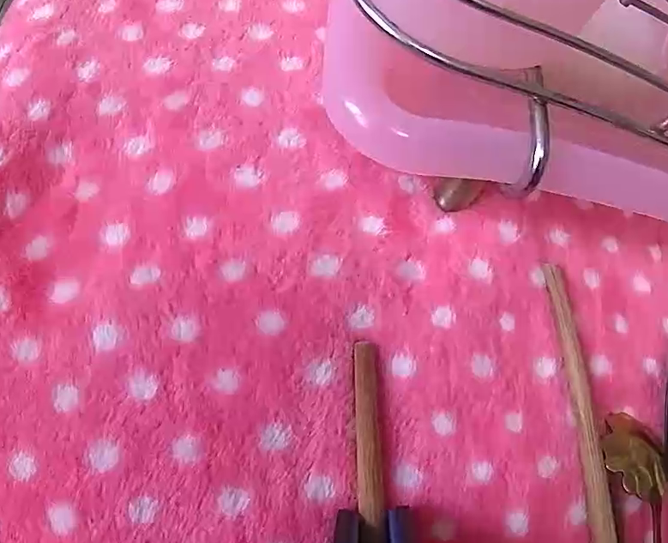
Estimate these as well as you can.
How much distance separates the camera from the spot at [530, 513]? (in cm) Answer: 11.9
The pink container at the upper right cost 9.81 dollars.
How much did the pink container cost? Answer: 9.81 dollars
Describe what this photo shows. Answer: A fuzzy pink cloth with white spots covers the surface. A pink container with metal wire around it sits at the upper right, and two thin wooden sticks are in the lower part, one of them between dark gripper tips at the bottom edge. A brownish-gold, leaf-shaped item is near the right edge.
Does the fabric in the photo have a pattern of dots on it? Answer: Yes, white dots.
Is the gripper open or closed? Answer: Closed on a wooden stick, it appears.
